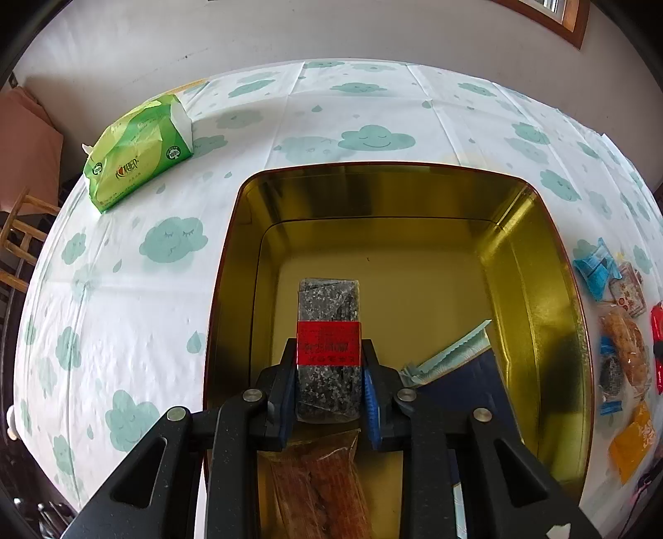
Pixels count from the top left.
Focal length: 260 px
- Report the depth value at the speckled dark bar at [329, 331].
- 4.0 inches
- the depth at point [437, 343]?
- 5.2 inches
- Taking the orange-brown snack at [327, 485] as the closer one, how much farther is the open gold tin at [534, 265]?
- 1.3 inches
